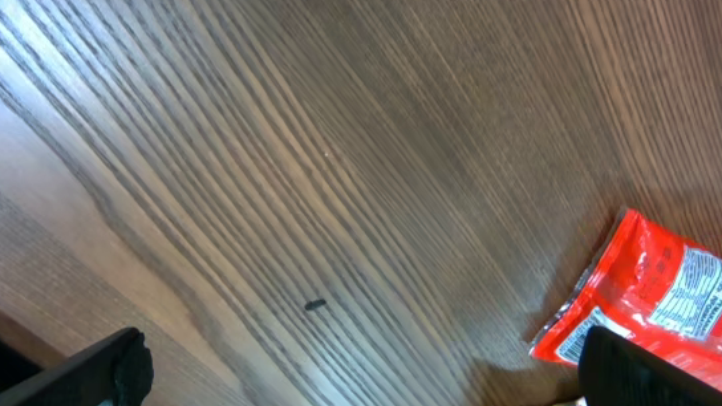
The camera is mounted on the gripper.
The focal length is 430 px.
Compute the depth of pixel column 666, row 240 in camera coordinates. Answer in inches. 9.1 inches.
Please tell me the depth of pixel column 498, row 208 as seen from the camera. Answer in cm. 22.7 centimetres.
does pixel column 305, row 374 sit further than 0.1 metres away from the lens Yes.
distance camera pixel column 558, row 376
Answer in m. 0.287 metres.
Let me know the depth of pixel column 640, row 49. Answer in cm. 19.3 centimetres.
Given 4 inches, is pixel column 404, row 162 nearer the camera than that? No.
